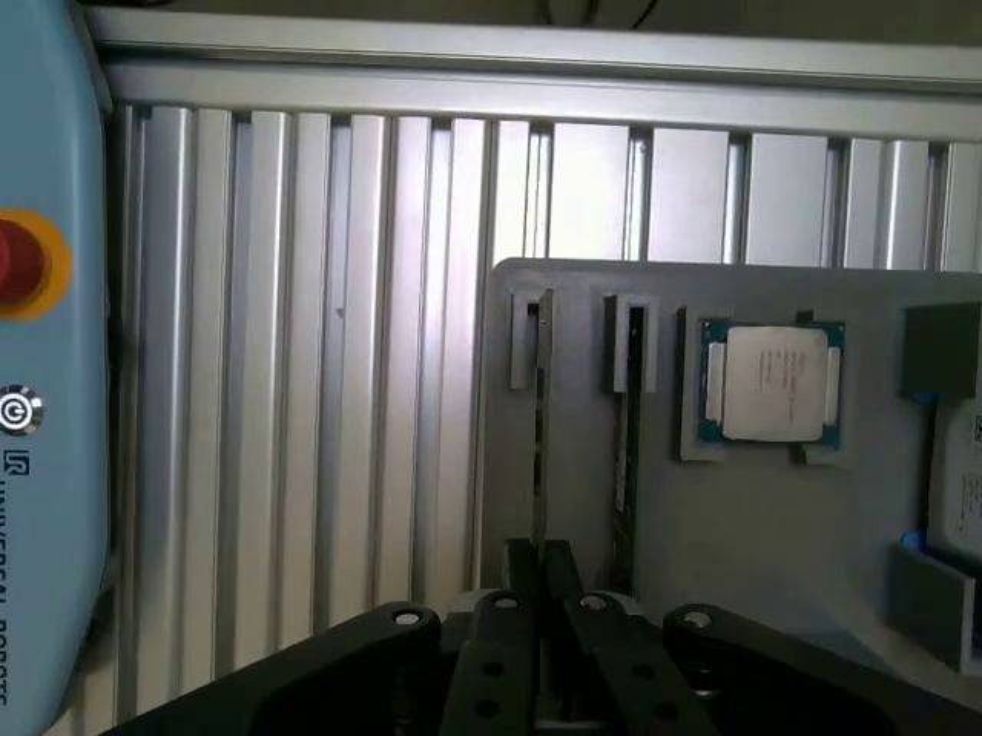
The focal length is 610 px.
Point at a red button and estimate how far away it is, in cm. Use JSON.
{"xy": [22, 253], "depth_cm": 18.8}
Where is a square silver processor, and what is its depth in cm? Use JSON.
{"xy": [775, 374], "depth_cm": 22.2}
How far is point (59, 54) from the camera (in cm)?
20.0
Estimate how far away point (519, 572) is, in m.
0.130
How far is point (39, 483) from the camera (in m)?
0.205
